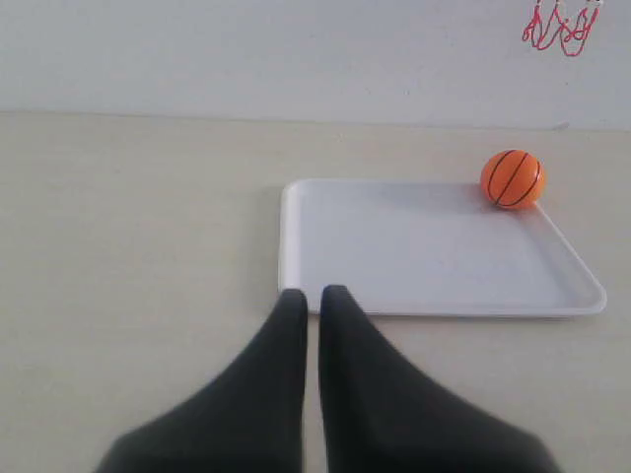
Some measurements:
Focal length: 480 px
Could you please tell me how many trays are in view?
There is one tray in view.

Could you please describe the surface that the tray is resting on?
The tray is resting on a plain, flat, light beige surface.

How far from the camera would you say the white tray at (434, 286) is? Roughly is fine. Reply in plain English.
The estimated depth of the white tray at (434, 286) from the camera is 404 millimetres.

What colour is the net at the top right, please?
Red or pinkish-red.

